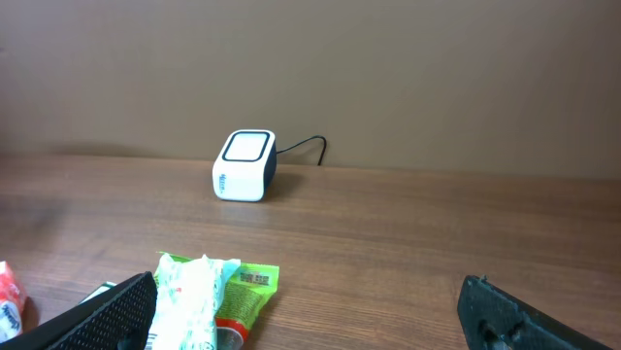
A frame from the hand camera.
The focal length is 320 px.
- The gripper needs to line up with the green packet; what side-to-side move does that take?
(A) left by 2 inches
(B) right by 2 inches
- (A)
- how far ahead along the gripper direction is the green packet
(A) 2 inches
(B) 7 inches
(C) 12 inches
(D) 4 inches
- (B)
